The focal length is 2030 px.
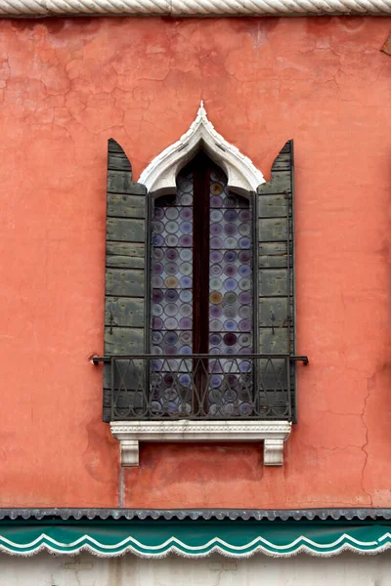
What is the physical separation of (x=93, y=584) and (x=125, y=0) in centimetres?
464

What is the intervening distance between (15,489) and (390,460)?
272 centimetres

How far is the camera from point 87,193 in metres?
15.5

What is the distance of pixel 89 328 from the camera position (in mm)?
15063

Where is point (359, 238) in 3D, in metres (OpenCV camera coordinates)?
(1.23, -0.41, 15.25)

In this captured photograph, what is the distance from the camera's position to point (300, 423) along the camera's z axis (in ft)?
48.3

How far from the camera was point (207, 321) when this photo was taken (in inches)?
600

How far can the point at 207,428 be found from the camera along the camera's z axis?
568 inches

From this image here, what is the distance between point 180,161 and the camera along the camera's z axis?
1546 cm

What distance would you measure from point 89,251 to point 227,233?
107 centimetres

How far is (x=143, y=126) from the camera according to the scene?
15.7 m

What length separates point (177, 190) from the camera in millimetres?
15609

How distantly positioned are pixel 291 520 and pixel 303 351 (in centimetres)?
160

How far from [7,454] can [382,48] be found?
4302 millimetres

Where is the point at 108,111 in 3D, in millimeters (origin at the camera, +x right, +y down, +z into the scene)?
(-677, -1404, 15707)

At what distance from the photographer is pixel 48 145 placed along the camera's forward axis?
51.2 ft

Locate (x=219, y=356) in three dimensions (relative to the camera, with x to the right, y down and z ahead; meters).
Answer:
(0.17, 0.46, 14.54)

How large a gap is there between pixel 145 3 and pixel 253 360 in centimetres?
302
